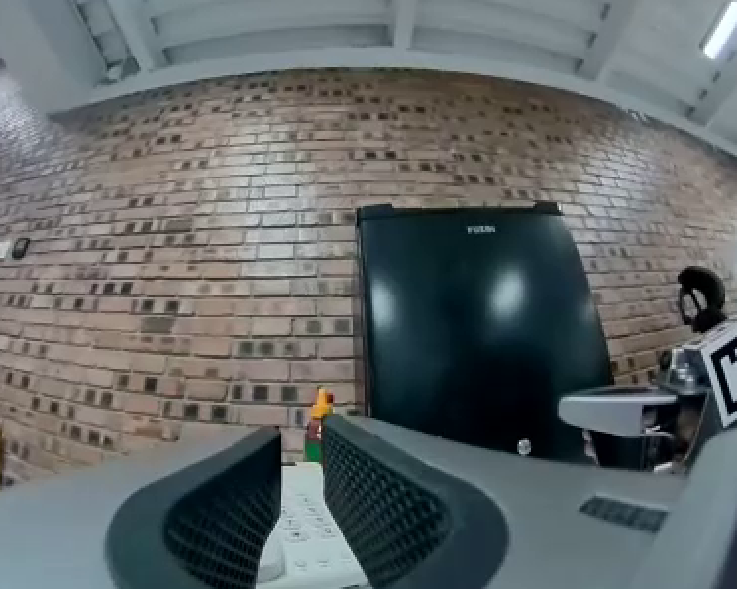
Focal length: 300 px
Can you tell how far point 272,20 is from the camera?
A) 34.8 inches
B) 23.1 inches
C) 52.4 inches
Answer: C)
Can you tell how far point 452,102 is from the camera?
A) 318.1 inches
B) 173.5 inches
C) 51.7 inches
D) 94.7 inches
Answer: C)
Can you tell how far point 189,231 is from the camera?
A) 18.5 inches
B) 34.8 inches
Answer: B)
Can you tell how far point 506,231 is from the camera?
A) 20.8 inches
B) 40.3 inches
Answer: A)
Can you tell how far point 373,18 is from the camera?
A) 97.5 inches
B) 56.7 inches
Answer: B)
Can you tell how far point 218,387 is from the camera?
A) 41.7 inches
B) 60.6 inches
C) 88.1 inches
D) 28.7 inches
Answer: D)
